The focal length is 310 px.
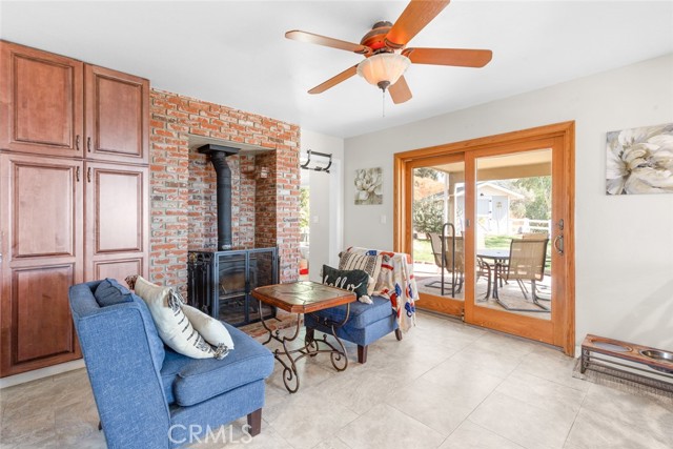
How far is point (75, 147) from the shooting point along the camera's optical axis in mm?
2479

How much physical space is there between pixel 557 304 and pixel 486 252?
2.68ft

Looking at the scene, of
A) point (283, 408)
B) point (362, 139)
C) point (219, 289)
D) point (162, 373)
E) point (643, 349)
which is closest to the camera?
point (162, 373)

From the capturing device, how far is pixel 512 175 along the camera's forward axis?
3314 millimetres

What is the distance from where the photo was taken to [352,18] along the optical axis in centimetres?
196

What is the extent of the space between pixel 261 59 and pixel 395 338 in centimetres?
286

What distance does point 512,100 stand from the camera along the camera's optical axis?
10.5 ft

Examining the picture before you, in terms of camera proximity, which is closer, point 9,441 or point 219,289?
point 9,441

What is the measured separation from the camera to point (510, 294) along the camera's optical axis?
3332 mm

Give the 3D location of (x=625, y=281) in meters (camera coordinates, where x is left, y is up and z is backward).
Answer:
(-2.40, -0.47, -2.57)

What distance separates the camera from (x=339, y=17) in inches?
77.1

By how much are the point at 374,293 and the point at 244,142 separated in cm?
236

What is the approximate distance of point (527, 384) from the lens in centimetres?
232

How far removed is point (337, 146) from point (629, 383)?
4.20m

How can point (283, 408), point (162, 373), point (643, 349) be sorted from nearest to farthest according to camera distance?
point (162, 373), point (283, 408), point (643, 349)

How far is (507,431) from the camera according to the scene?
5.92 ft

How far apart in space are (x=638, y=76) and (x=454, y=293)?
2.64m

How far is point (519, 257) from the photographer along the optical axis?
3.31 metres

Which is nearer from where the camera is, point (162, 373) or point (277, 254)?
point (162, 373)

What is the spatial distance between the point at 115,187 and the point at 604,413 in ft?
13.1

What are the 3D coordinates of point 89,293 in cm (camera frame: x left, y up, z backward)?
(131, -37, -164)

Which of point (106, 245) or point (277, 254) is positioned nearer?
point (106, 245)

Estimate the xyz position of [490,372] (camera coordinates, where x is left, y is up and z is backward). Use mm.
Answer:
(-1242, -1196, -2494)
